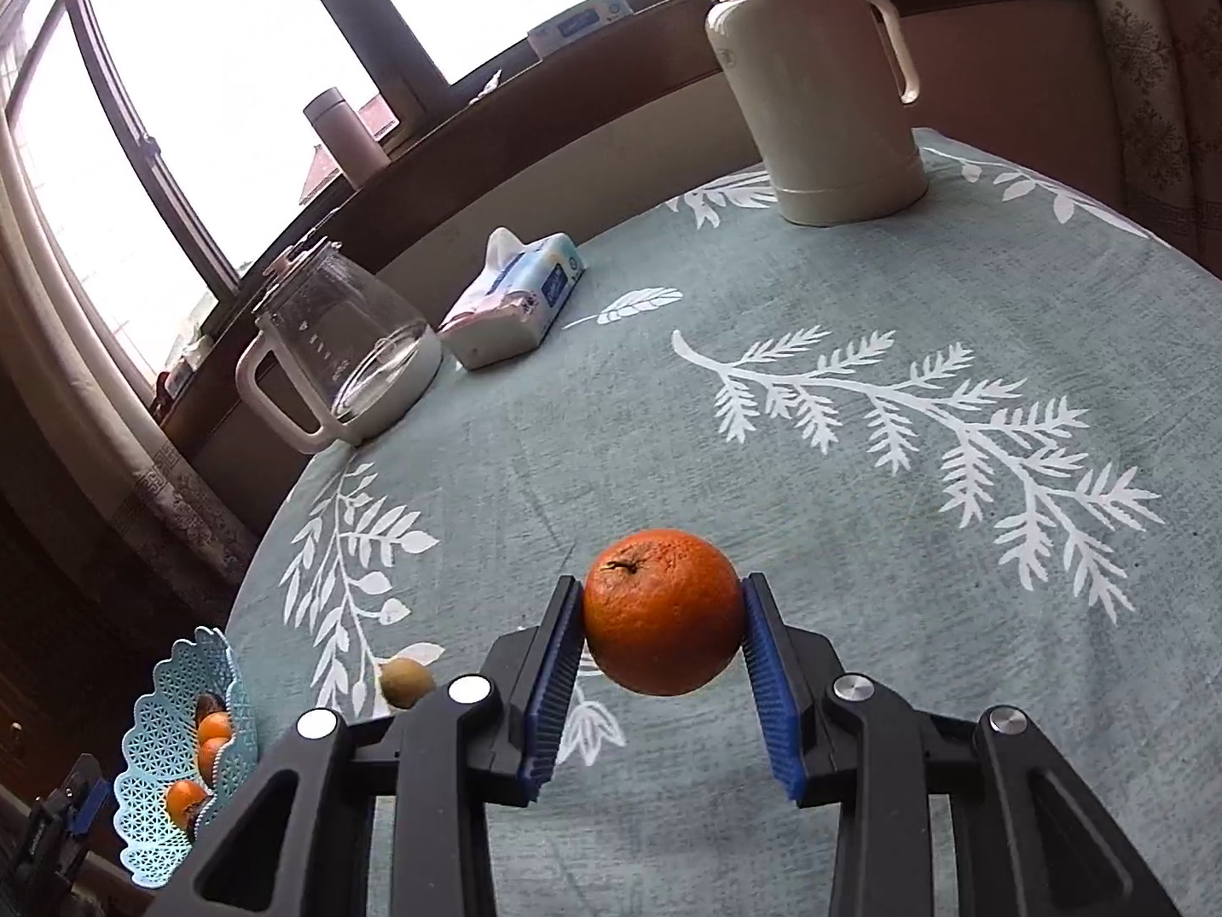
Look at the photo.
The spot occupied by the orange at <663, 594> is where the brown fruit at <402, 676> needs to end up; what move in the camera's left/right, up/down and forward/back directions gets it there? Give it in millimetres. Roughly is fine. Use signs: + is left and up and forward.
-118, +72, -98
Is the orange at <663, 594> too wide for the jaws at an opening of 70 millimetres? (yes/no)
No.
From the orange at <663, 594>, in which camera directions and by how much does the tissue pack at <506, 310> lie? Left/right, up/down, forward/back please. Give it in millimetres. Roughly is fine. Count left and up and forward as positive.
+123, +143, +288
